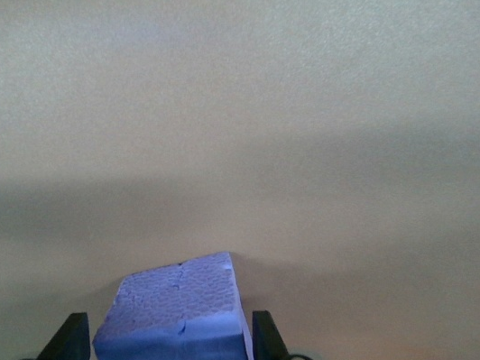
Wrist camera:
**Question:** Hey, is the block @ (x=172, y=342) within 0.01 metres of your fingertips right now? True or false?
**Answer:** False

